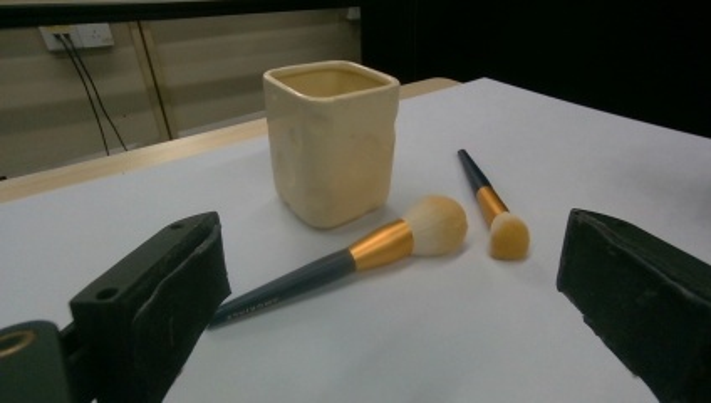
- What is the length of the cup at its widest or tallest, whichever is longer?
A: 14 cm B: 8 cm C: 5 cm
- A
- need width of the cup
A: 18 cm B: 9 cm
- B
